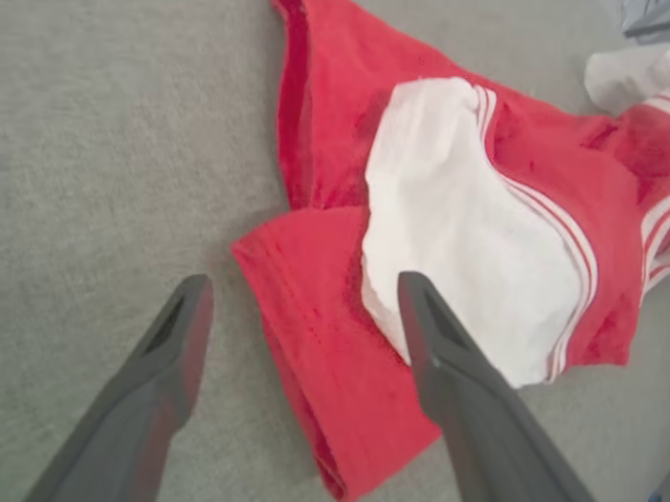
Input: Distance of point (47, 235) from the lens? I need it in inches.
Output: Close to 5.9 in.
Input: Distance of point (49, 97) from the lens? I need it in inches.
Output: Close to 6.5 in.
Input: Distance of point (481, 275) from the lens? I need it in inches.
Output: Close to 7.7 in.
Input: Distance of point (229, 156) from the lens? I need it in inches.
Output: Close to 7.7 in.
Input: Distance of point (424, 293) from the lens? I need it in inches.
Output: Close to 3.7 in.
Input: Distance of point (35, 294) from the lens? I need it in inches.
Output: Close to 5.7 in.
